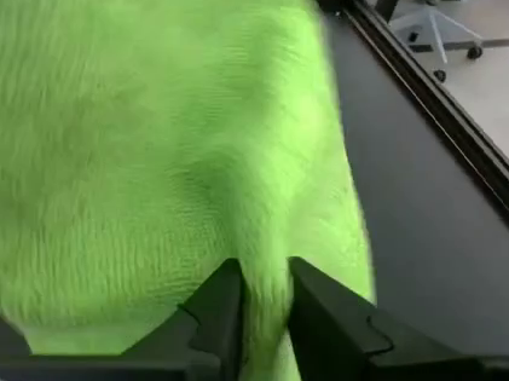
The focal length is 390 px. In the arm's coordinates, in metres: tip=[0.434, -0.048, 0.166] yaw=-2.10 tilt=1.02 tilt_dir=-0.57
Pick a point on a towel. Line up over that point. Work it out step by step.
Towel: pixel (267, 259)
Spot straight below the gripper: (261, 273)
Error right in the image ~ -0.001 m
Error up in the image ~ -0.008 m, after correcting for the viewing angle (in raw pixels, the point is above the landing spot)
Image right, in the arm's axes = (cos(yaw), sin(yaw)) = (cos(-2.10), sin(-2.10)) = (-0.505, -0.863)
Image up, in the arm's axes = (-sin(yaw), cos(yaw)) = (0.863, -0.505)
Move = error right * image right + error up * image up = -0.001 * (-0.505, -0.863) + (-0.008) * (0.863, -0.505) = (-0.006, 0.005) m
New position = tip + move = (0.434, -0.048) + (-0.006, 0.005) = (0.428, -0.043) m
Length of the move = sqrt((-0.006)**2 + 0.005**2) = 0.008 m
Lined up before moving (within 0.02 m)? 0.008 < 0.02, so yes
